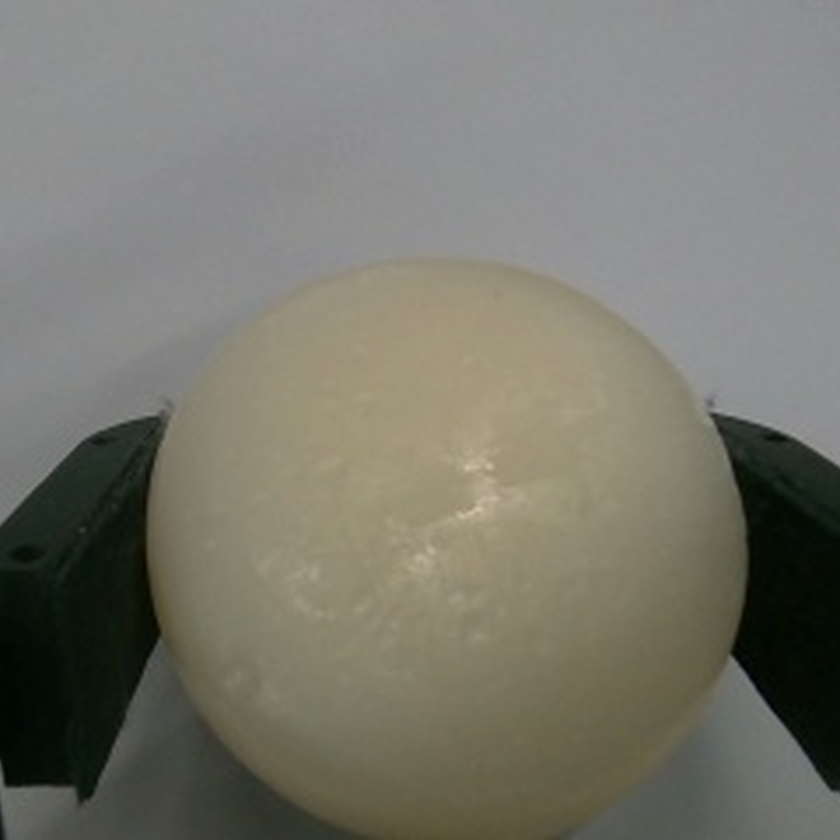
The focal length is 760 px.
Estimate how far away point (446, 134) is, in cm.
15.2
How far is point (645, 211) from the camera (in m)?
0.146
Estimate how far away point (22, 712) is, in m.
0.068
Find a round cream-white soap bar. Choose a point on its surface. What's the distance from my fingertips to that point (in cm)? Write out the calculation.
Where the fingertips would meet: at (415, 470), depth ≈ 11.4 cm
Round cream-white soap bar: at (449, 533), depth ≈ 7.0 cm
Ahead = object depth - fingertip depth = 7.0 - 11.4 = -4.4 cm
Right of the fingertips ≈ 0.0 cm
Down from the fingertips ≈ 0.3 cm
Distance = √(ahead² + right² + down²) = √((-4.4)² + 0.0² + 0.3²) = 4.4 cm
